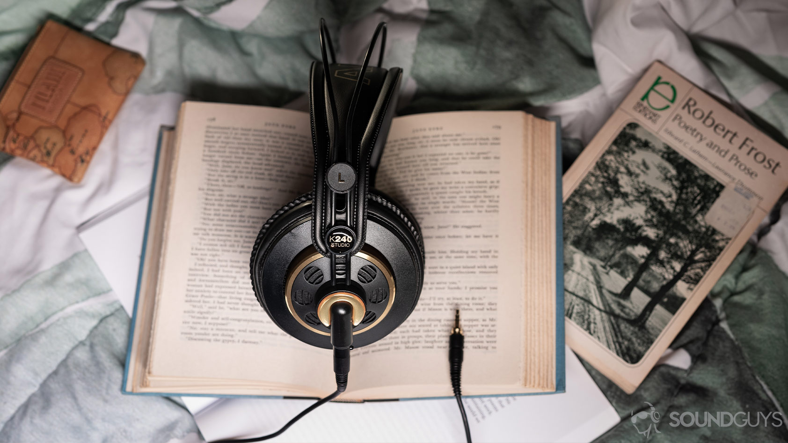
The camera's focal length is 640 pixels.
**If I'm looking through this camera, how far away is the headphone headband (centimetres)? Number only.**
34.7

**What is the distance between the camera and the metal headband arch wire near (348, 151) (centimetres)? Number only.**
33.6

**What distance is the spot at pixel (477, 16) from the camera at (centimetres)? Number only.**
51.7

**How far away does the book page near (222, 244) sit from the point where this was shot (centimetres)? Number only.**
46.7

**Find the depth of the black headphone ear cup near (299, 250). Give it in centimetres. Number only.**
37.1

